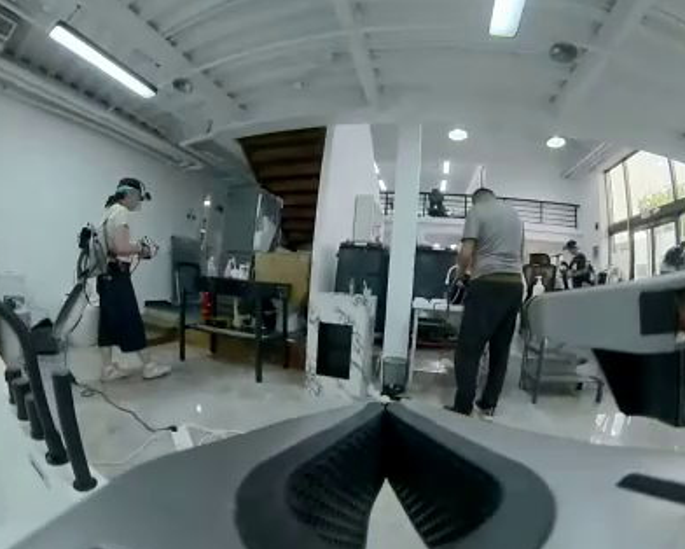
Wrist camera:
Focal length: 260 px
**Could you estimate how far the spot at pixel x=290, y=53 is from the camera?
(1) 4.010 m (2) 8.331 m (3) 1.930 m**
3

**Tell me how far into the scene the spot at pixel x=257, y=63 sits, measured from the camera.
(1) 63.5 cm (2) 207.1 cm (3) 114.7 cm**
2

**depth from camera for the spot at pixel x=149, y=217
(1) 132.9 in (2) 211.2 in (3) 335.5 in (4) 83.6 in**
1

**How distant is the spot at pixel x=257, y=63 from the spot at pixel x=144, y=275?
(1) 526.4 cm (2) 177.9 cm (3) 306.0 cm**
3

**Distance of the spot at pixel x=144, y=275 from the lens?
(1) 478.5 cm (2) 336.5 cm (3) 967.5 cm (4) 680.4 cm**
2

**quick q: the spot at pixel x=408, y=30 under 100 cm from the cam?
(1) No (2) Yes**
1

